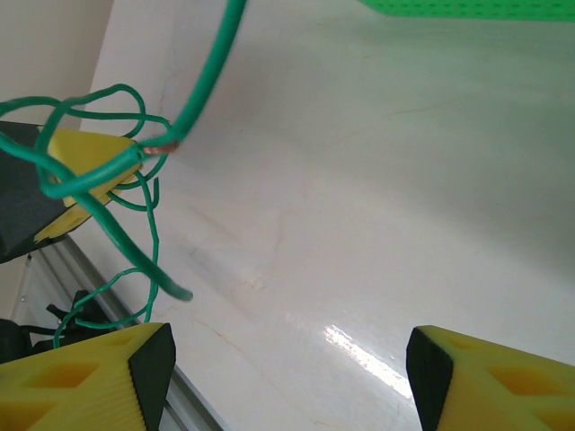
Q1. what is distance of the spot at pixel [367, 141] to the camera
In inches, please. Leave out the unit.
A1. 8.5

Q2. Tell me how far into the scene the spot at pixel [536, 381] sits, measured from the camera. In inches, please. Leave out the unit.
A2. 2.6

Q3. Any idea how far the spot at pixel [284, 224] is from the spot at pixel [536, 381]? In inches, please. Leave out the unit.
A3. 7.5

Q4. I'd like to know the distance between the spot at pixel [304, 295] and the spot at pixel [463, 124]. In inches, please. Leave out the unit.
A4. 5.5

